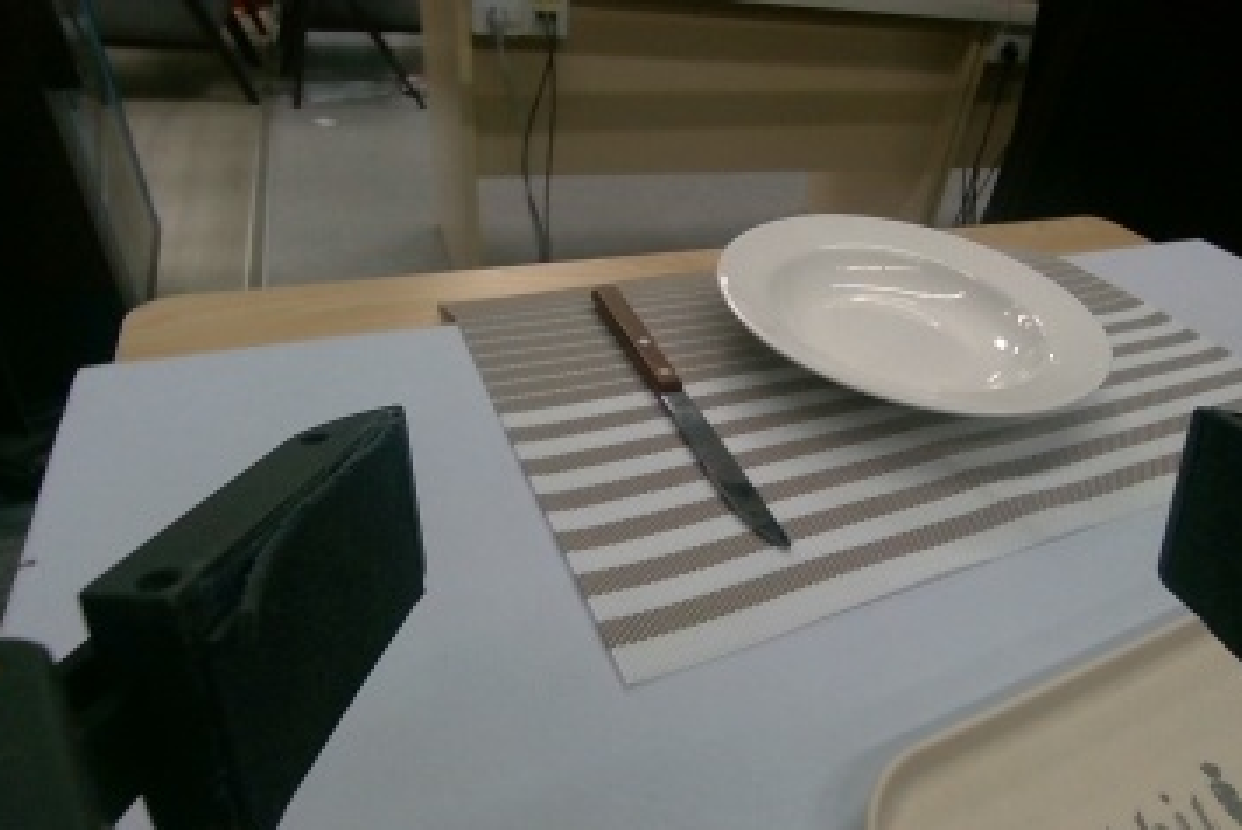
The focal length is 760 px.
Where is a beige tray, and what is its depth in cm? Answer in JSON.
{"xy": [1093, 775], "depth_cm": 23.3}
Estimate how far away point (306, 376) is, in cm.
34.8
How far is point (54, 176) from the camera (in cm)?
107.8
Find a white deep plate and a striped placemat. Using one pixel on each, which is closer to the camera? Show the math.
White deep plate: pixel (904, 313), depth ~ 46.2 cm
Striped placemat: pixel (879, 492), depth ~ 33.5 cm
Comparison: 33.5 < 46.2
Closer to the camera: striped placemat
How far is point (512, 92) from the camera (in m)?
1.457
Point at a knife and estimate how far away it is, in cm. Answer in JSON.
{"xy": [694, 411], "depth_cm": 35.8}
